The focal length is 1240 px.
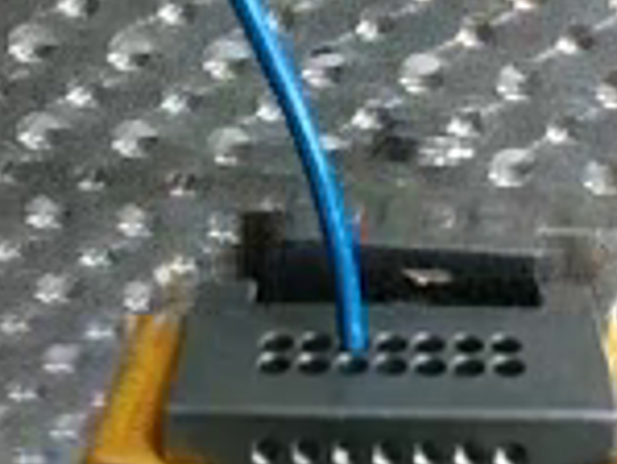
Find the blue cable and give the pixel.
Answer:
[246,6]

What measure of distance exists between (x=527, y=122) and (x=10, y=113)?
10.9 centimetres

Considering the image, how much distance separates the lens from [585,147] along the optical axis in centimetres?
25.7

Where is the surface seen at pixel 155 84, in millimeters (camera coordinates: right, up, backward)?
(-32, 31, -260)

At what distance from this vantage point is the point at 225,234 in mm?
277

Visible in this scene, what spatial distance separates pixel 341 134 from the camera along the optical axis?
0.261 m

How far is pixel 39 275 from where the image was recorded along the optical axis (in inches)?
11.32

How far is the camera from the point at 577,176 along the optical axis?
0.260 metres

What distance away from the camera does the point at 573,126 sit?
25.4 cm

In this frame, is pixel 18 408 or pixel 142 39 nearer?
pixel 142 39

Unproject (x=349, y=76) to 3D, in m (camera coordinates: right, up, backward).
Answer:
(0.008, 0.032, -0.254)

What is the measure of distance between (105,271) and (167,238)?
1.7 cm

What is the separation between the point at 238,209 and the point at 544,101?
70 mm

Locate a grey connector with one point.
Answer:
[391,379]

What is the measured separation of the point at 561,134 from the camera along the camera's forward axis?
0.256m

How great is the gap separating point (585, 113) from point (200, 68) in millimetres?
80

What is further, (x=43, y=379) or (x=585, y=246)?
(x=43, y=379)

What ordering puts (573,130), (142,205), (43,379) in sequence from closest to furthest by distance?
(573,130) < (142,205) < (43,379)

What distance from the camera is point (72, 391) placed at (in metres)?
0.303
